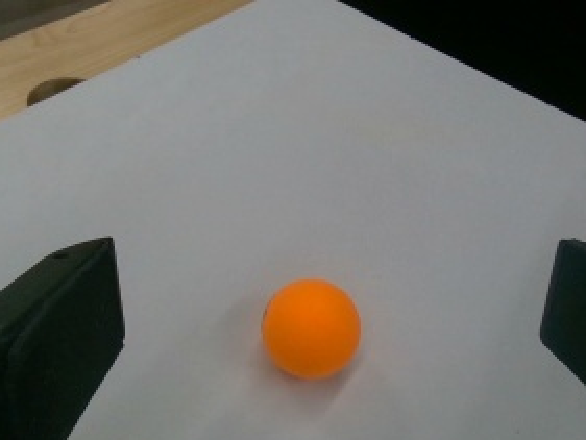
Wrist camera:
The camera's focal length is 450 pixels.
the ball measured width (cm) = 4
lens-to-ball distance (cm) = 17
